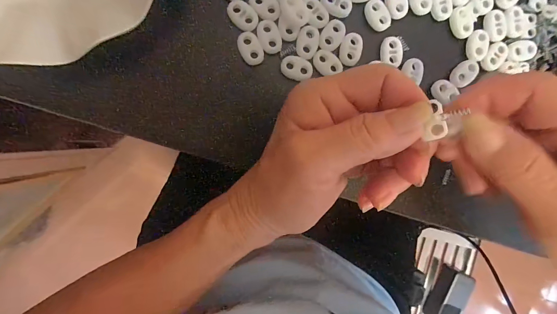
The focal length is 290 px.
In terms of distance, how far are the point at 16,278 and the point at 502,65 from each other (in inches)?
52.39

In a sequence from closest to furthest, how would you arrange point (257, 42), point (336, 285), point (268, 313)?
point (257, 42), point (268, 313), point (336, 285)

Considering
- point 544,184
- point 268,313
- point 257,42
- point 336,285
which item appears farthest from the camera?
point 336,285

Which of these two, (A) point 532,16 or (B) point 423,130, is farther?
(A) point 532,16

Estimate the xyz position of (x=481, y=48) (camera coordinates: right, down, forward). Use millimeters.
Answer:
(150, -80, 216)

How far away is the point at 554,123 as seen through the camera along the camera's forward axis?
0.133 m

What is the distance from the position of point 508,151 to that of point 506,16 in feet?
0.475

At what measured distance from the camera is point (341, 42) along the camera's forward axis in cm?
20.7

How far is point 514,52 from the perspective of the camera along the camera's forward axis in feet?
0.720

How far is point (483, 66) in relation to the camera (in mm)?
220

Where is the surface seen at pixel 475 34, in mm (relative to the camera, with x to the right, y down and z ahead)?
(146, -90, 217)

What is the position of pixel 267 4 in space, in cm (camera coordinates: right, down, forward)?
(-0.7, -10.4, 20.0)

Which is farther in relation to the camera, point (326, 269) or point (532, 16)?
point (326, 269)

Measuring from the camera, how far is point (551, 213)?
0.132m

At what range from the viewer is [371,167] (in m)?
0.172

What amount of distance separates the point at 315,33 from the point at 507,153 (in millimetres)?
136

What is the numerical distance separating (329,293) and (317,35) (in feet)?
0.735

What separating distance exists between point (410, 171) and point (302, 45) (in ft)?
0.372

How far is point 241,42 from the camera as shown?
0.653 feet

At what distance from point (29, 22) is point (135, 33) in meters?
0.062

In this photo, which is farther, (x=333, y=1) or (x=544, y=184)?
(x=333, y=1)

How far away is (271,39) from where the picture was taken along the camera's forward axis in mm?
202

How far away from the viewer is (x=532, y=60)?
0.729 ft
